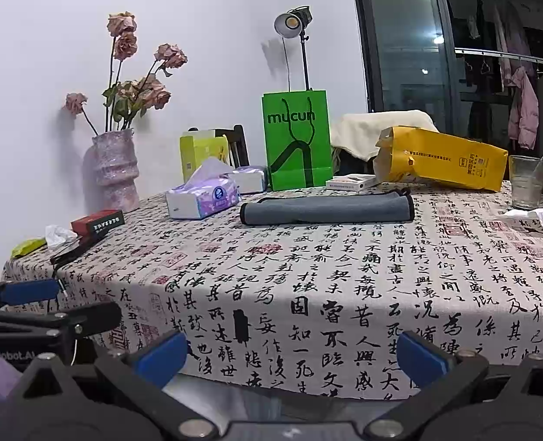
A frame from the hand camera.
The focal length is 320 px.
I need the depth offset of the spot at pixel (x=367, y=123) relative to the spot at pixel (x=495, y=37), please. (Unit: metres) -0.77 metres
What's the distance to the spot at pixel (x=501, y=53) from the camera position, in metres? 2.22 metres
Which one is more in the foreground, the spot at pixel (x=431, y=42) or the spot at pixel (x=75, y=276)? The spot at pixel (x=75, y=276)
